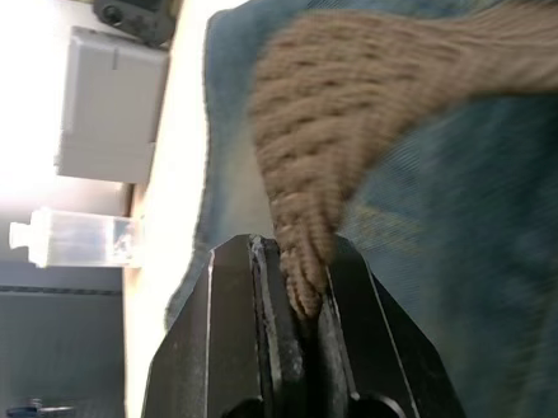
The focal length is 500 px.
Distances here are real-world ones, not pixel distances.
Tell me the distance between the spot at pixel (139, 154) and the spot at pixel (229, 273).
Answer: around 25 in
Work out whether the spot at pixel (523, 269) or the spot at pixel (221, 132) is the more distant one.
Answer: the spot at pixel (221, 132)
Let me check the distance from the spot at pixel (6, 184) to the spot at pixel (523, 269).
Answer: around 34 in
